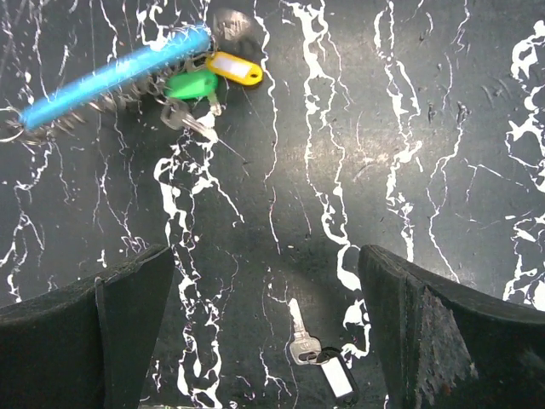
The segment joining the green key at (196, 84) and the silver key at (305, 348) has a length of 23 centimeters.
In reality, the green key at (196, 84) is 2 centimeters wide.
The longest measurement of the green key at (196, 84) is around 4 centimeters.
